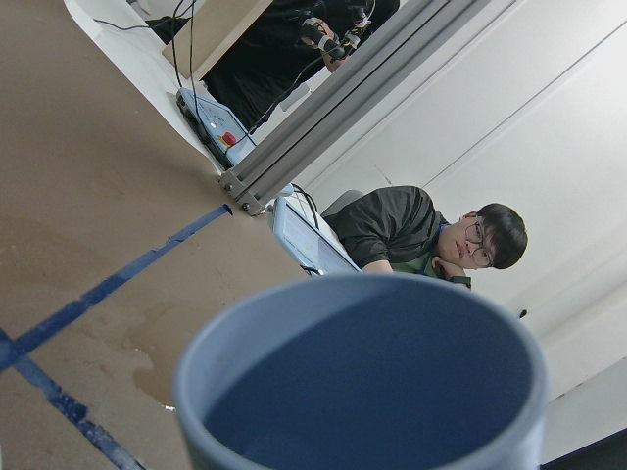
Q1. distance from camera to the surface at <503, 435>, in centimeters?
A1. 8.8 centimeters.

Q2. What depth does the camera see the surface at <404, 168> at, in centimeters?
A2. 246.0 centimeters.

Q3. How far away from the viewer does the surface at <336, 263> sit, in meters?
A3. 1.024 meters.

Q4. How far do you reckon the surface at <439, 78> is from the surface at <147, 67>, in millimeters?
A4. 1715 millimeters.

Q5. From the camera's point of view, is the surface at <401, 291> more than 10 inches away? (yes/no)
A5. No.

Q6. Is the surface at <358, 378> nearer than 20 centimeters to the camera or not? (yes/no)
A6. Yes.

